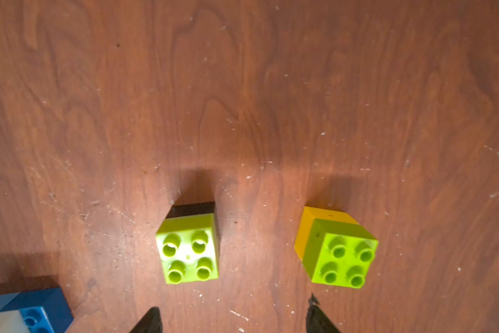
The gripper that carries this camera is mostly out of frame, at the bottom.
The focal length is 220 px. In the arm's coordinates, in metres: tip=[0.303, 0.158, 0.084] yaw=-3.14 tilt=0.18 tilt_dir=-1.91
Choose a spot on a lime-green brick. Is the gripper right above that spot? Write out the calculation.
Lime-green brick: pixel (185, 234)
Where the gripper would land: (235, 238)
Offset right in the image ≈ -0.028 m
Offset up in the image ≈ 0.022 m
Image right, in the arm's axes = (cos(yaw), sin(yaw)) = (cos(-3.14), sin(-3.14)) = (-1.000, -0.002)
Image up, in the arm's axes = (-sin(yaw), cos(yaw)) = (0.002, -1.000)
Move = offset right · image right + offset up · image up = -0.028 · (-1.000, -0.002) + 0.022 · (0.002, -1.000) = (0.028, -0.022) m
New position = tip + move = (0.303, 0.158) + (0.028, -0.022) = (0.331, 0.136) m
Length of the move = √(0.028² + (-0.022)²) = 0.036 m
Lined up (within 0.02 m)? 0.036 ≥ 0.02, so no
